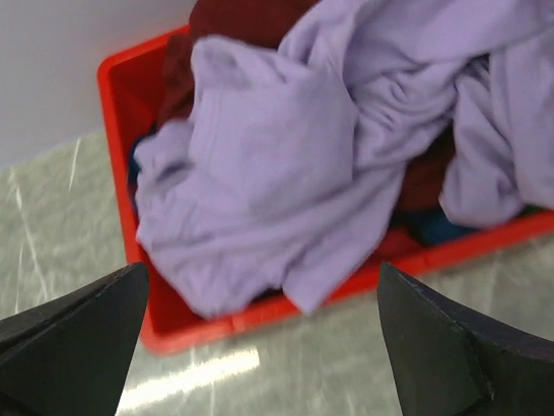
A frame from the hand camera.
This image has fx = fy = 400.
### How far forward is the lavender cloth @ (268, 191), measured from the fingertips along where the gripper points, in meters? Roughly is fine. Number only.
0.10

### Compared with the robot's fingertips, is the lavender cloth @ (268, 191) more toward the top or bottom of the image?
top

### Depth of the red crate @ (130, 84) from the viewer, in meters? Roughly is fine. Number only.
0.40

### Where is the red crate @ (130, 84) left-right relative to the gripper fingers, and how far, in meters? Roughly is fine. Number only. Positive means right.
-0.14

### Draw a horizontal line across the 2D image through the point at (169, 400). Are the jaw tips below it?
no

